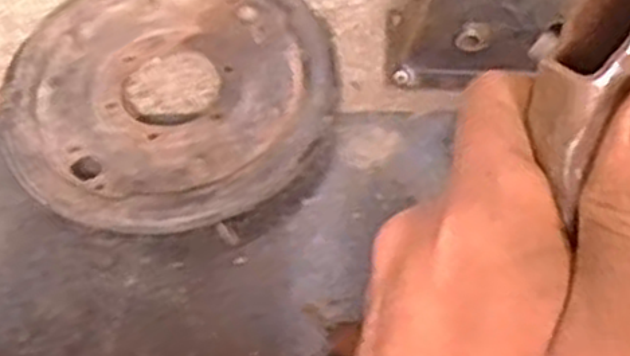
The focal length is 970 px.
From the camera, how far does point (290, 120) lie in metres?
0.842

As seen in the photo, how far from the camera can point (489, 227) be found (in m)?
0.214

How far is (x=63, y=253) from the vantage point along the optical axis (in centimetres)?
81.4

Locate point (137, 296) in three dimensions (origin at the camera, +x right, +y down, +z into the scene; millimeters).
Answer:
(-142, 95, 793)

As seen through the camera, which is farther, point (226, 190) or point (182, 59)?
point (182, 59)

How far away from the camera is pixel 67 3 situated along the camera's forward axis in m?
0.936

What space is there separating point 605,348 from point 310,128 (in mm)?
651

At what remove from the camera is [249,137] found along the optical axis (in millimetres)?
843

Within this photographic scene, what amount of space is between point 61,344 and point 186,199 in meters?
0.148

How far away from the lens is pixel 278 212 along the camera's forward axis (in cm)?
84.2

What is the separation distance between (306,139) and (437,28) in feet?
0.529

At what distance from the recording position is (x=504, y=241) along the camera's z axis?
0.692 feet

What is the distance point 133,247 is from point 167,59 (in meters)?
0.205

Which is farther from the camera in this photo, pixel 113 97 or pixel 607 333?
pixel 113 97

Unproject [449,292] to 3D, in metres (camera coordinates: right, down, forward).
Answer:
(0.029, 0.025, 0.212)

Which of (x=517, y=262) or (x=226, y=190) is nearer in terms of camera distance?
(x=517, y=262)

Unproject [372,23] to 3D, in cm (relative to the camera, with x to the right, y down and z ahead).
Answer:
(5.7, -15.2, 95.1)

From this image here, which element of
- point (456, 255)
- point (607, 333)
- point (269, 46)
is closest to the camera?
point (607, 333)

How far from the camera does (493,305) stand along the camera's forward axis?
204 mm

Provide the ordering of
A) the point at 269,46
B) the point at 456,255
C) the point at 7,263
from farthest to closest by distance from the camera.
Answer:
the point at 269,46 → the point at 7,263 → the point at 456,255

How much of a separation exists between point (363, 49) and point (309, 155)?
0.158 meters

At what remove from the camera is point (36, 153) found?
83.7cm

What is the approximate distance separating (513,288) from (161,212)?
617 mm
